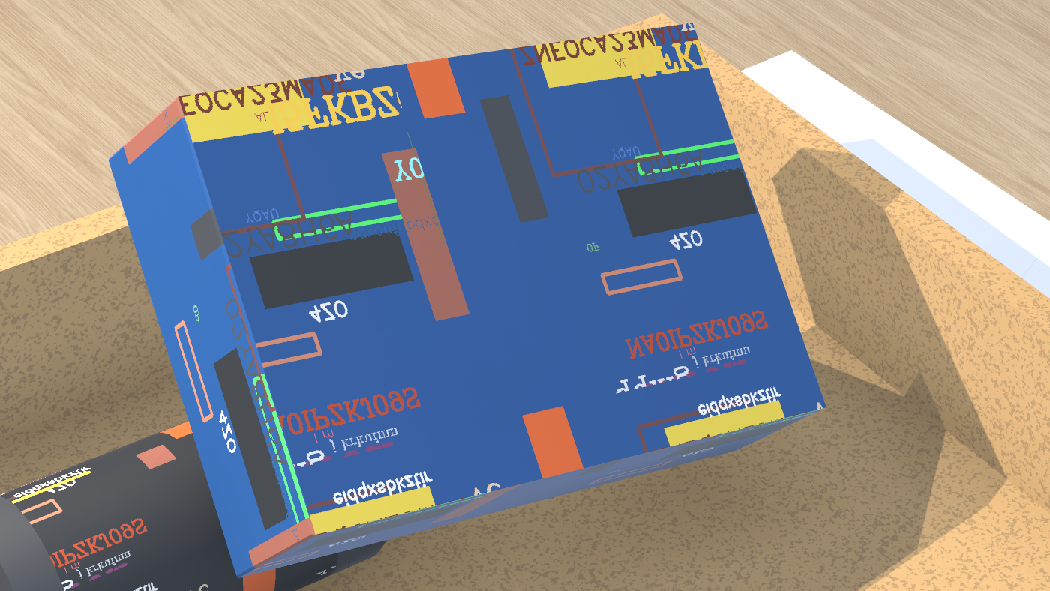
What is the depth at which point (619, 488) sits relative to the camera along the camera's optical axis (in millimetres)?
1014

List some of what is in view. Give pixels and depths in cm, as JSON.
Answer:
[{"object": "box", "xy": [458, 286], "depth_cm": 91.2}]

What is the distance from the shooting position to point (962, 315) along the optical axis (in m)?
1.01

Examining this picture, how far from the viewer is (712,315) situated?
0.96 metres

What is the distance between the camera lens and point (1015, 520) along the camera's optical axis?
1.00 meters

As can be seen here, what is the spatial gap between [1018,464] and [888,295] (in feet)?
0.26

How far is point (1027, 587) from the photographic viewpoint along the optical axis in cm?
97.5

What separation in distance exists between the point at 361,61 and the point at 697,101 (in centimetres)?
201.0

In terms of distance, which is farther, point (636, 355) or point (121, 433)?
point (121, 433)

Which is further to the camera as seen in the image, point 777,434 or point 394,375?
point 777,434

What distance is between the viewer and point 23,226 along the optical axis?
8.961ft

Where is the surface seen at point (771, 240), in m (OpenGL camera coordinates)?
(0.095, 0.021, -1.099)

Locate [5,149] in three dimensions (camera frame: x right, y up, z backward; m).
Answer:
(-0.516, 0.145, -2.837)

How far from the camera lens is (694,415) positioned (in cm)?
94.4

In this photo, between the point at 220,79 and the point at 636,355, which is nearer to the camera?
the point at 636,355

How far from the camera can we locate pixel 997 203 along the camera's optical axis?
3.819 feet

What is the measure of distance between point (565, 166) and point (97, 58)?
2.09 m

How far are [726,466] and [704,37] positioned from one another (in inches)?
79.88
